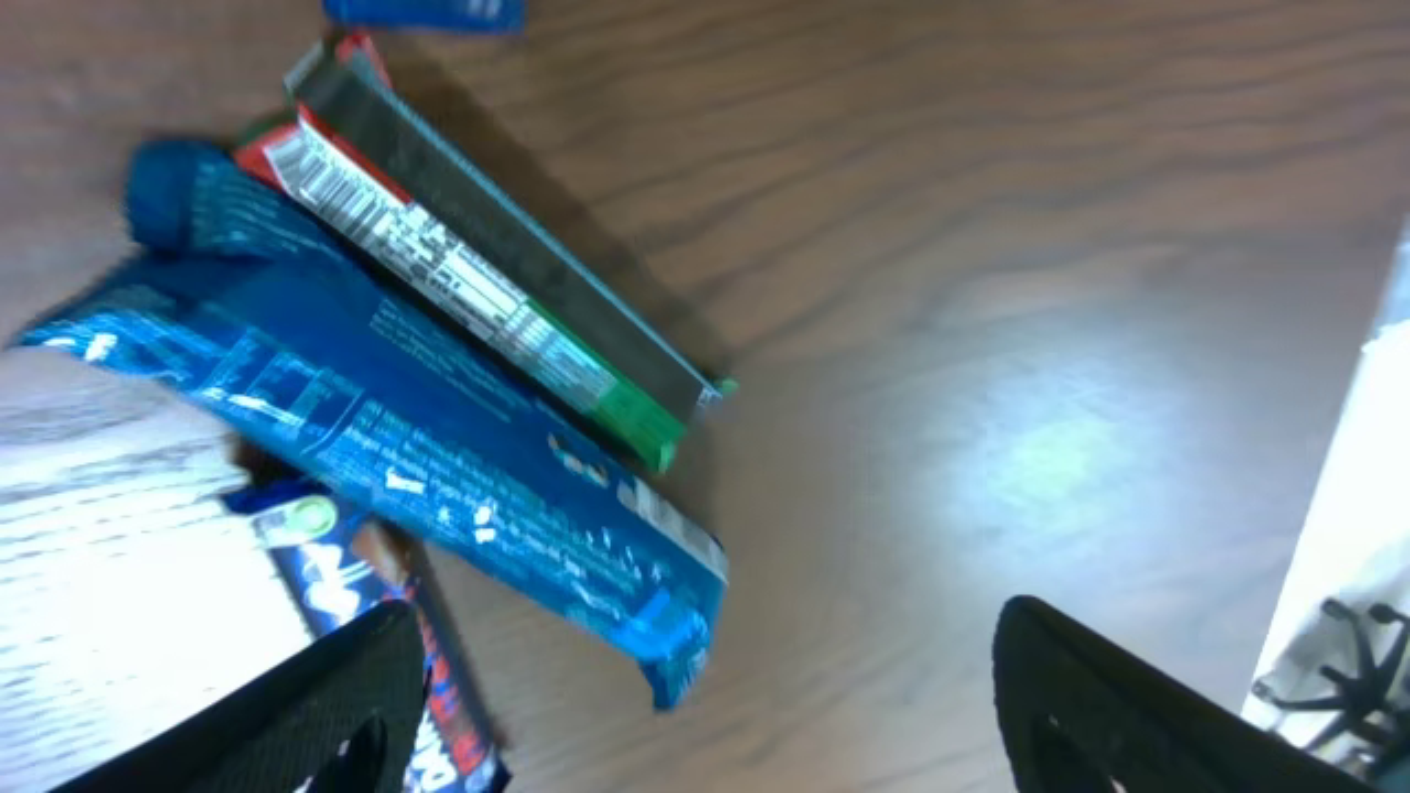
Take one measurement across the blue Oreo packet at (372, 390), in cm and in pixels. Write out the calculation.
Actual size ≈ 16.1 cm
Edge pixels: (137, 256), (724, 592)
Size in pixels = √((724 - 137)² + (592 - 256)²) = 676 px
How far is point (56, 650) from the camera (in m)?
0.181
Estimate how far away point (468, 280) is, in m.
0.171
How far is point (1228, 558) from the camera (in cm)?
38.3
